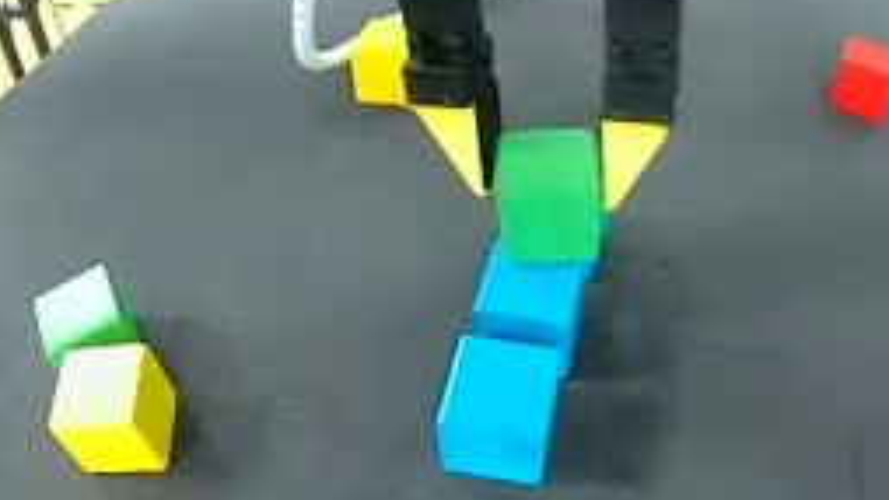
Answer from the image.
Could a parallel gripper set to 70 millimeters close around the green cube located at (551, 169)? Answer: Yes.
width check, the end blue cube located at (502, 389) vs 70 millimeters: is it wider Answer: No.
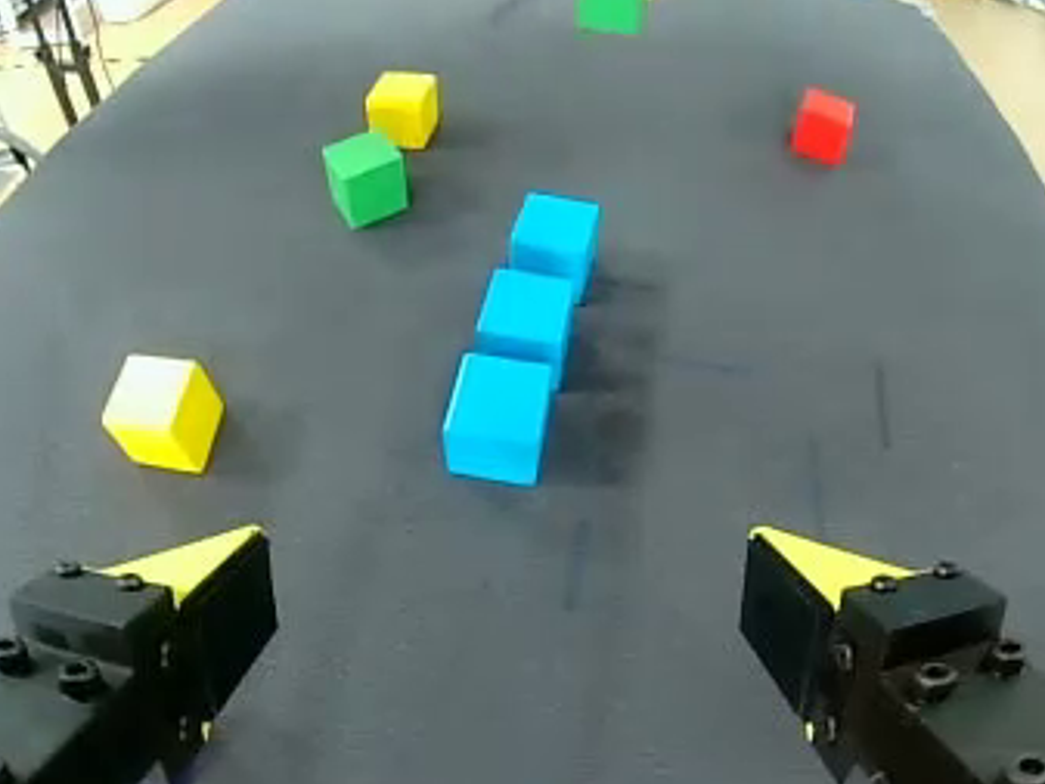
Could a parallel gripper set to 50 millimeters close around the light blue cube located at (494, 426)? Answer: Yes.
